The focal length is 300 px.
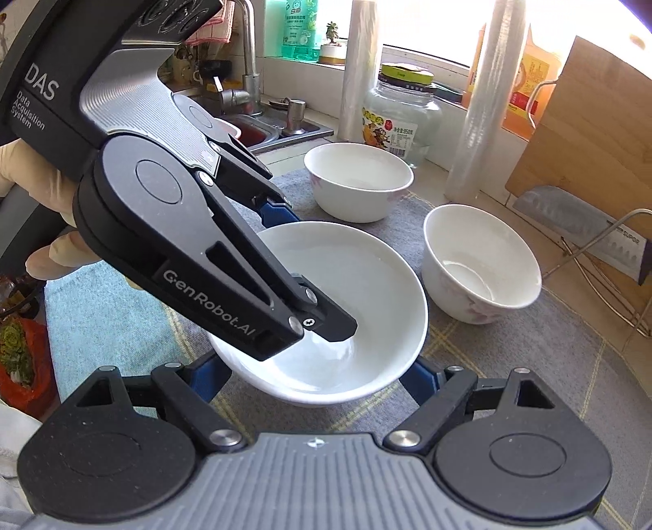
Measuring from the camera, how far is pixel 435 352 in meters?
0.209

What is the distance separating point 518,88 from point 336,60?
0.399m

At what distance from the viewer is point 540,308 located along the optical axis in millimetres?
242

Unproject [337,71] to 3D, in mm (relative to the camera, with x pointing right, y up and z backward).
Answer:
(45, 408, -495)

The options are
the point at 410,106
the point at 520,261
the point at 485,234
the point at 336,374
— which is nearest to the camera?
the point at 336,374

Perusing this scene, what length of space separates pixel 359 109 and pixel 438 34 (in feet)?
0.936

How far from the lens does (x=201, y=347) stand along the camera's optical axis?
0.650 ft

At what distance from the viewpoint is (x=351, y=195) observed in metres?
0.260

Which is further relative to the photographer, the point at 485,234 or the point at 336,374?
the point at 485,234

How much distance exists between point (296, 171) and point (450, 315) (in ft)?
0.867

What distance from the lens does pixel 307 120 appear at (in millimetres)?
519

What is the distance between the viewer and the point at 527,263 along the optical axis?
21.4 cm

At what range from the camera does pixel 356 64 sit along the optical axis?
0.377 m

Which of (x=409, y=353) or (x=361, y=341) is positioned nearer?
(x=409, y=353)

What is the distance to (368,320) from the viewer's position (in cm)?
15.8

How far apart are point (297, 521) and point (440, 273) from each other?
19.1cm

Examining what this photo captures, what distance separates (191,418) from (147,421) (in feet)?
0.035

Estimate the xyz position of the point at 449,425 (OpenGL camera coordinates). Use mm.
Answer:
(34, -38, -65)

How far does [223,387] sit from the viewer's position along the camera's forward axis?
180 millimetres

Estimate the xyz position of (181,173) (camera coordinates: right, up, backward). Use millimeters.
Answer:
(-44, 34, -88)

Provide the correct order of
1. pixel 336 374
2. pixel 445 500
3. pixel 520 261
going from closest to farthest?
pixel 445 500, pixel 336 374, pixel 520 261

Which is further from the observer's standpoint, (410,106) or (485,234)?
(410,106)

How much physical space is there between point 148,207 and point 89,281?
23.8cm
